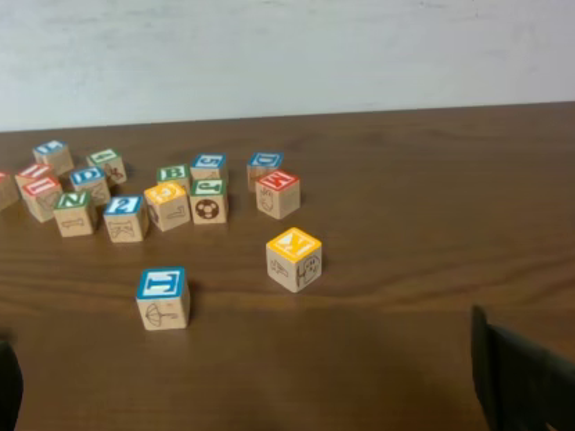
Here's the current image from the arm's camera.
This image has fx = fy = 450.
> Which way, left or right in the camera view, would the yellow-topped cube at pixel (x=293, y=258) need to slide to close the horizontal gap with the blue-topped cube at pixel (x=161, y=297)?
Left.
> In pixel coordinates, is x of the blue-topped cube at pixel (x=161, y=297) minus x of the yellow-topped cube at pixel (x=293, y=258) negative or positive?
Negative.
